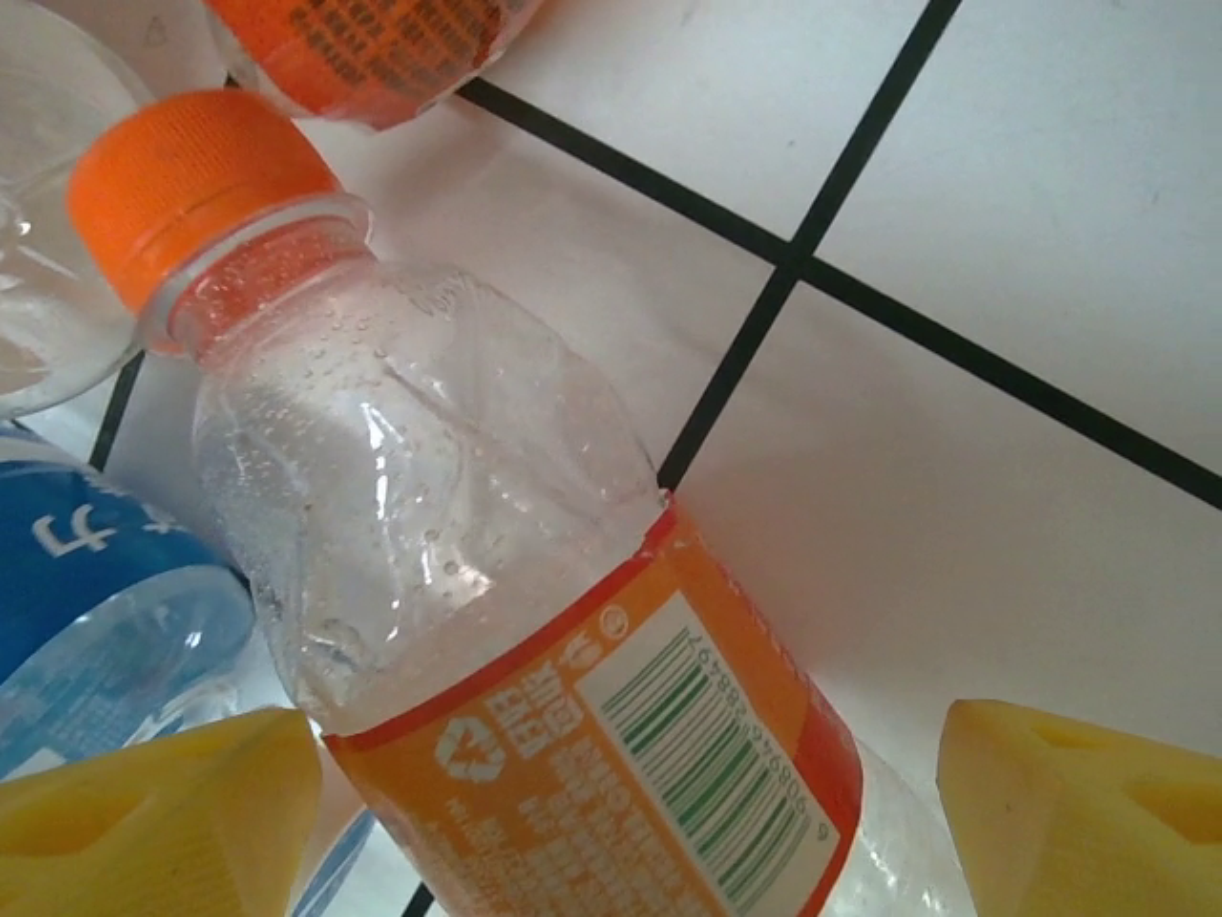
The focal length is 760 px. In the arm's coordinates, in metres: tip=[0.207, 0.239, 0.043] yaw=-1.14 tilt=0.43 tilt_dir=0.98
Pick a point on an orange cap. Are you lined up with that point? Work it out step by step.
Orange cap: at (197, 163)
Spot straight below the gripper: (627, 745)
Offset right in the picture ≈ -0.046 m
Offset up in the picture ≈ 0.071 m
Picture right, in the arm's axes = (cos(yaw), sin(yaw)) = (cos(-1.14), sin(-1.14)) = (0.418, -0.909)
Picture up, in the arm's axes = (-sin(yaw), cos(yaw)) = (0.909, 0.418)
Move = offset right * picture right + offset up * picture up = -0.046 * (0.418, -0.909) + 0.071 * (0.909, 0.418) = (0.045, 0.071) m
Target = tip + move = (0.207, 0.239) + (0.045, 0.071) = (0.252, 0.310) m
Length of the move = sqrt(0.045^2 + 0.071^2) = 0.084 m
Lined up (within 0.02 m)? 0.084 >= 0.02, so no
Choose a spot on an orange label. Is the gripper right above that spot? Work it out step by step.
Orange label: at (642, 763)
Spot straight below the gripper: (627, 745)
Offset right in the picture ≈ 0.006 m
Offset up in the picture ≈ 0.009 m (measured parallel to the ground, though from here the point appears below the landing spot)
Picture right, in the arm's axes = (cos(yaw), sin(yaw)) = (cos(-1.14), sin(-1.14)) = (0.418, -0.909)
Picture up, in the arm's axes = (-sin(yaw), cos(yaw)) = (0.909, 0.418)
Move = offset right * picture right + offset up * picture up = 0.006 * (0.418, -0.909) + 0.009 * (0.909, 0.418) = (0.011, -0.002) m
Target = tip + move = (0.207, 0.239) + (0.011, -0.002) = (0.218, 0.237) m
Length of the move = sqrt(0.011^2 + (-0.002)^2) = 0.011 m
Lined up (within 0.02 m)? 0.011 < 0.02, so yes
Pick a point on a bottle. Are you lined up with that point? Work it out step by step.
Bottle: at (562, 707)
Spot straight below the gripper: (627, 745)
Offset right in the picture ≈ -0.001 m
Offset up in the picture ≈ 0.015 m
Picture right, in the arm's axes = (cos(yaw), sin(yaw)) = (cos(-1.14), sin(-1.14)) = (0.418, -0.909)
Picture up, in the arm's axes = (-sin(yaw), cos(yaw)) = (0.909, 0.418)
Move = offset right * picture right + offset up * picture up = -0.001 * (0.418, -0.909) + 0.015 * (0.909, 0.418) = (0.013, 0.007) m
Target = tip + move = (0.207, 0.239) + (0.013, 0.007) = (0.220, 0.246) m
Length of the move = sqrt(0.013^2 + 0.007^2) = 0.015 m
Lined up (within 0.02 m)? 0.015 < 0.02, so yes
